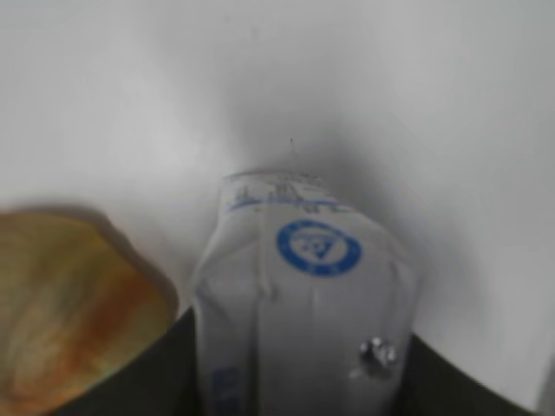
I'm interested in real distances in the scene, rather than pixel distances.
Operator: Point <143, 220> and point <298, 390>: distance? Round it.
Robot: About 11 centimeters apart.
Operator: How far does the camera sit from point <83, 204>? Round it.
Robot: 16 centimeters or so.
Operator: Depth-wise, point <298, 390> or point <138, 246>: which comes first?
Robot: Going with point <298, 390>.
Operator: Work out how far point <12, 157> is from the camera's viewpoint. Round it.
Robot: Close to 15 centimeters.
Operator: I want to know how far point <140, 268> is from the camera. Round it.
Robot: It's about 16 centimeters away.
